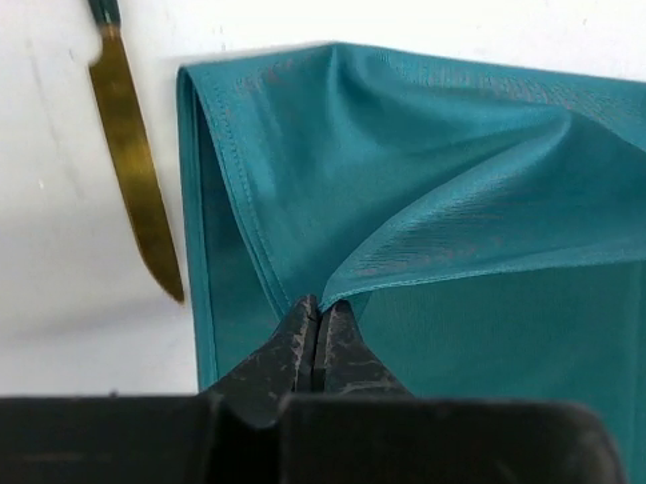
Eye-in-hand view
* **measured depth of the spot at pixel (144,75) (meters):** 0.221
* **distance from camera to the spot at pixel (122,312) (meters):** 0.225
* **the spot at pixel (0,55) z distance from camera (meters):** 0.208
